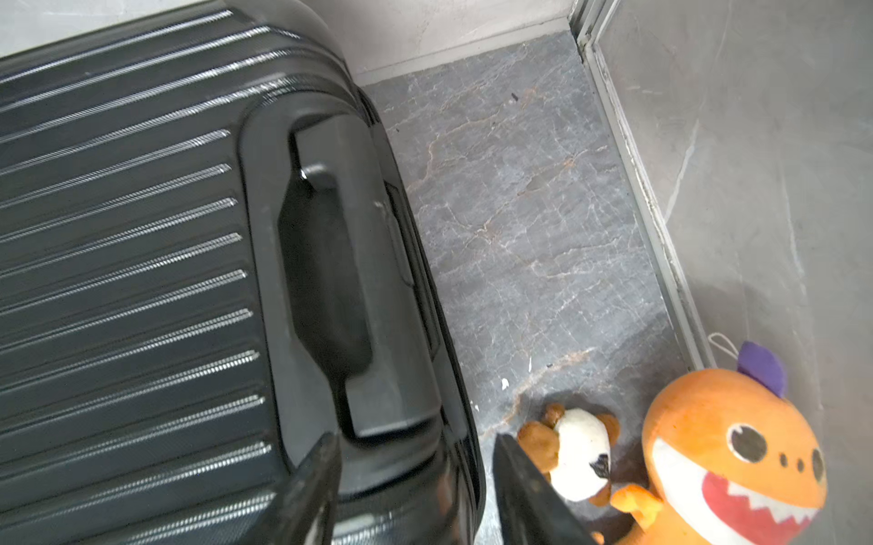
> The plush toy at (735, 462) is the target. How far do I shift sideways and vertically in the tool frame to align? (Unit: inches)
right 8.9, then down 5.0
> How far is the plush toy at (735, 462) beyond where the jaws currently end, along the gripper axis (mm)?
81
